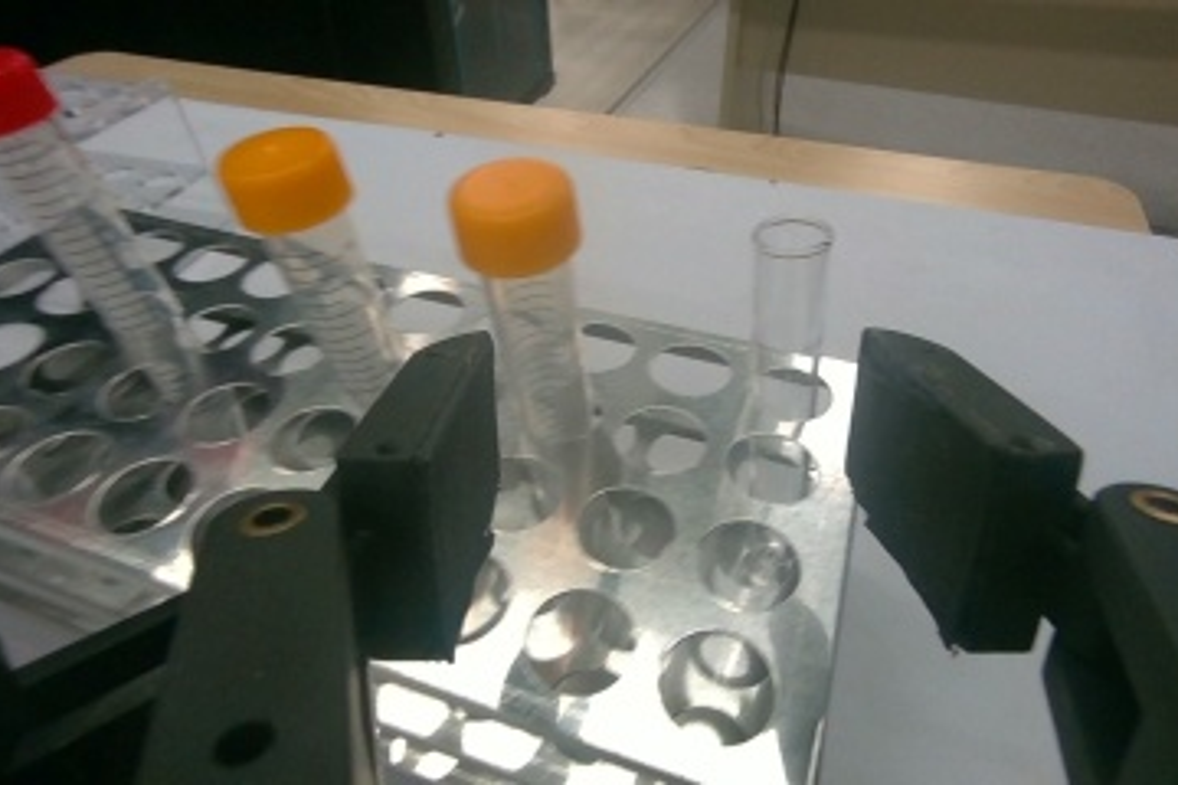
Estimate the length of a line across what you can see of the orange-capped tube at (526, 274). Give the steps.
Actual size ≈ 5.6 cm
Opposite edges: (504, 163), (560, 442)
Size in the image = √((560 - 504)² + (442 - 163)²) = 285 px
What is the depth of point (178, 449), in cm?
14.8
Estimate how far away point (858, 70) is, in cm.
139.5
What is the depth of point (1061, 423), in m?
0.253
